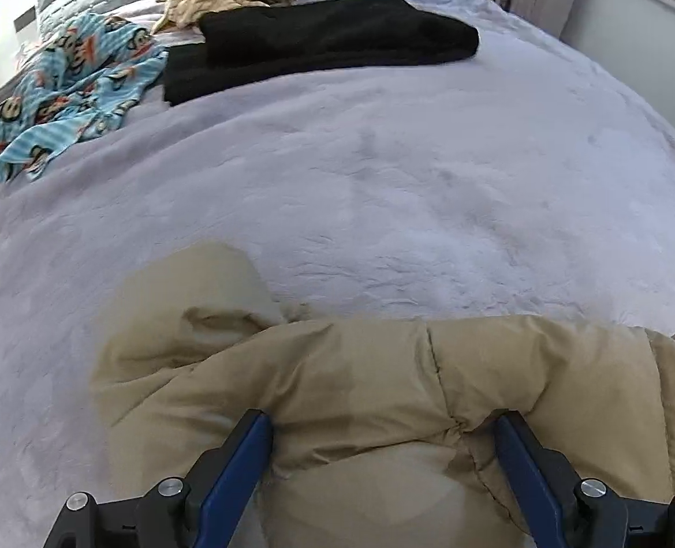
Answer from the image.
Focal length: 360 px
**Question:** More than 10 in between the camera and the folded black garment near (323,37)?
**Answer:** yes

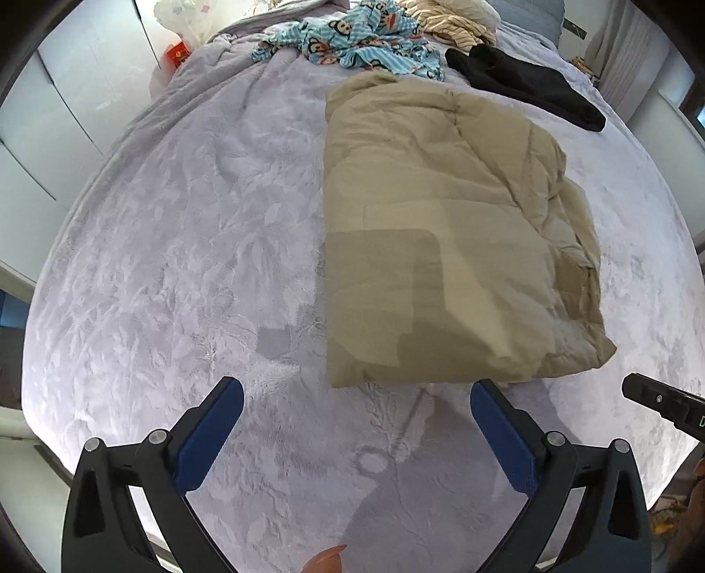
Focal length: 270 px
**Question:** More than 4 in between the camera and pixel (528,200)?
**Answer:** yes

